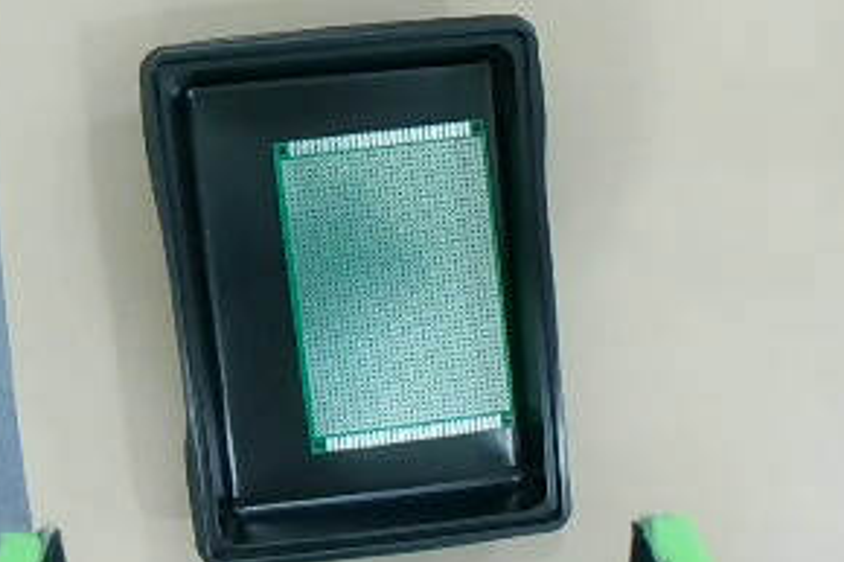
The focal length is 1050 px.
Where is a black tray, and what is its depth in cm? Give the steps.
Location: (248, 103)
Opposite edges: (334, 31), (390, 552)
Apparent size = sqrt((390 - 334)^2 + (552 - 31)^2) = 524 px
Physical size ≈ 19.0 cm
Depth = focal length * physical size / apparent size = 1050 * 19.0 / 524 = 38.1 cm
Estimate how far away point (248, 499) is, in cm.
39.6
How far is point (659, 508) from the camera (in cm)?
41.3
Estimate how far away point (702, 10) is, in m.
0.399
